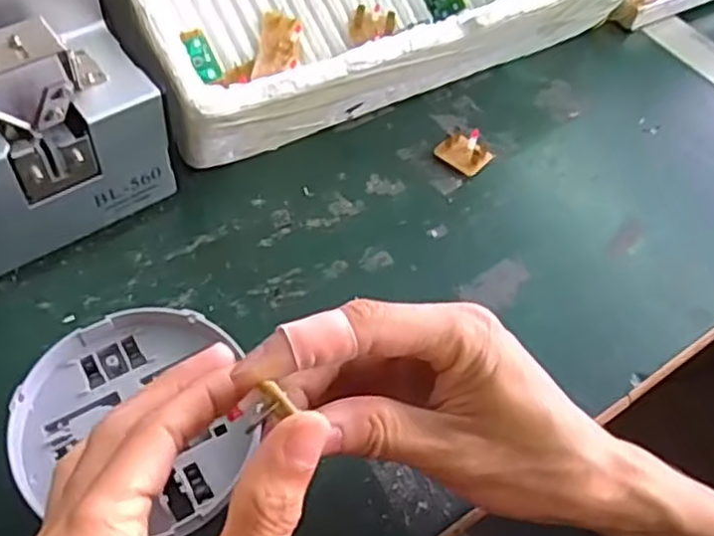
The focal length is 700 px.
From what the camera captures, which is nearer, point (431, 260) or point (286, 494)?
point (286, 494)

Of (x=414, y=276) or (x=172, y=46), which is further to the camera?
(x=414, y=276)

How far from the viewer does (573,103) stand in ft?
1.565

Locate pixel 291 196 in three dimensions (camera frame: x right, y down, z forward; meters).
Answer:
(-0.038, -0.042, 0.411)

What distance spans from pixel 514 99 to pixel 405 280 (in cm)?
16.8

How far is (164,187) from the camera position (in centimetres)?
38.6

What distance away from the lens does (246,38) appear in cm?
43.2

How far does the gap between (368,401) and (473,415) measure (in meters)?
0.037

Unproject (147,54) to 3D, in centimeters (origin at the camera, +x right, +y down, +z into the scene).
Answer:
(-10.3, -10.5, 34.7)

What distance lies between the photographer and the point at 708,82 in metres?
0.502

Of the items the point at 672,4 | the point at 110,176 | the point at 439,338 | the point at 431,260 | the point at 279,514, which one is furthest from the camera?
the point at 672,4

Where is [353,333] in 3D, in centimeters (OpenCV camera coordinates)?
(-0.1, 2.1, 22.5)

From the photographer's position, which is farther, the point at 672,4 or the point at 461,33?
the point at 672,4

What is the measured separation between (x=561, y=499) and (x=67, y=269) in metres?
0.269

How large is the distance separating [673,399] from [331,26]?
624 millimetres

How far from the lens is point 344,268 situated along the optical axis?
0.385 m

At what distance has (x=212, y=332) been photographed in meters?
0.330

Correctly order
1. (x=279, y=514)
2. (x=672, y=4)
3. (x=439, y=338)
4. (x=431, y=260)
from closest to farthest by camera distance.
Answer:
1. (x=279, y=514)
2. (x=439, y=338)
3. (x=431, y=260)
4. (x=672, y=4)

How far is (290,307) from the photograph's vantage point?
0.369m

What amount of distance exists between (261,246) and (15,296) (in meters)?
0.129

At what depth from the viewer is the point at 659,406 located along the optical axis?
844 mm

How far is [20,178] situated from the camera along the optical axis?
1.055 ft

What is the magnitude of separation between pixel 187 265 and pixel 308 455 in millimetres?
194
